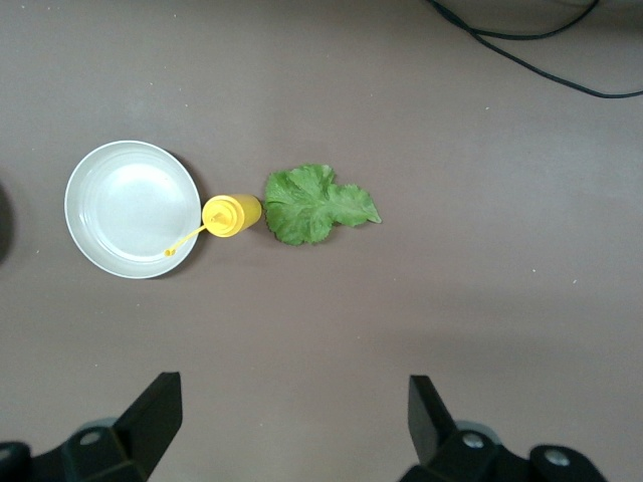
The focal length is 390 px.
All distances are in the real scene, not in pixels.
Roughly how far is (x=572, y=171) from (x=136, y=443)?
63.1 centimetres

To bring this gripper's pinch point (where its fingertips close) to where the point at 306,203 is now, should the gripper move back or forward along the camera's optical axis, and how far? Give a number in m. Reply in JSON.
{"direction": "forward", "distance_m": 0.400}

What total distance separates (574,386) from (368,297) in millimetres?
353

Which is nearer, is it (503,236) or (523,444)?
(503,236)

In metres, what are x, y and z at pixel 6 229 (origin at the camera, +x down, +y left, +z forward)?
(-0.020, 0.484, 0.586)

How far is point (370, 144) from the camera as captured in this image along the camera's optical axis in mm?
561

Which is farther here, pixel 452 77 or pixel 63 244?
pixel 63 244

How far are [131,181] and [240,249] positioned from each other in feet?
0.62

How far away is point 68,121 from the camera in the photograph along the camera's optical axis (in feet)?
1.85

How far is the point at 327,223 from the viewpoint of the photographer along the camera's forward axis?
1.840ft

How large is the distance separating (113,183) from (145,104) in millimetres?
124

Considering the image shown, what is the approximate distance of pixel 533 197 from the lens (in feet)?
1.86

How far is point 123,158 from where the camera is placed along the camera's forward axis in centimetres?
55.9

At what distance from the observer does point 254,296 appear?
1.946 feet

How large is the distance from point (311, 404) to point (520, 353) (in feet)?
1.10

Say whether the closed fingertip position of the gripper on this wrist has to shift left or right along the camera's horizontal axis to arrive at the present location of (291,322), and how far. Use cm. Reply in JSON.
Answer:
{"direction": "left", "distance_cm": 3.9}

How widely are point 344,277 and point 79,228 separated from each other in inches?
15.51

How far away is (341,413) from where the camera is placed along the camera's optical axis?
2.016 feet

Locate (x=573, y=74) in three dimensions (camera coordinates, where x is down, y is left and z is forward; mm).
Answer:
(-237, -351, 543)

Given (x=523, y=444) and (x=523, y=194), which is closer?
(x=523, y=194)

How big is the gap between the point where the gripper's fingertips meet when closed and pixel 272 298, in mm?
435

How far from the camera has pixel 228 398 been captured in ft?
2.02

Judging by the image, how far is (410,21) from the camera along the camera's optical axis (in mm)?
539

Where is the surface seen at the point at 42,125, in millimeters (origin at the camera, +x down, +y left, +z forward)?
(-173, 414, 566)

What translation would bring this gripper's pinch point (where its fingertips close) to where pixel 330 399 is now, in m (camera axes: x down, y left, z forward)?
(0.187, -0.020, 0.448)
